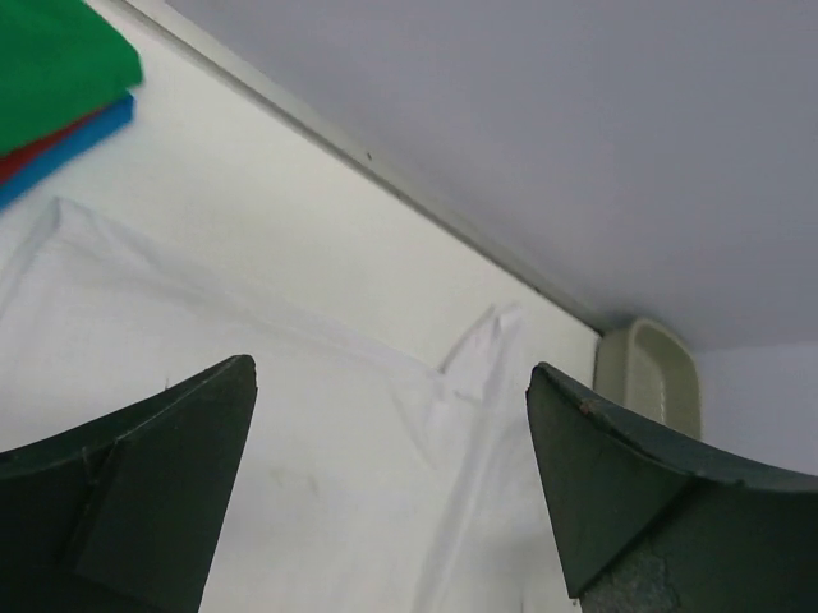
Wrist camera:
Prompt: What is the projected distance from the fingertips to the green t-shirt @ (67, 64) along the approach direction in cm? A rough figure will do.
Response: Roughly 20 centimetres

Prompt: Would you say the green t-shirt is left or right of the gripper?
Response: Left

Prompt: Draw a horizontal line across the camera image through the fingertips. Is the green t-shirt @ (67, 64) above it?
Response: Yes

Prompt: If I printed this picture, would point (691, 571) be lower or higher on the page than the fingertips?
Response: Lower

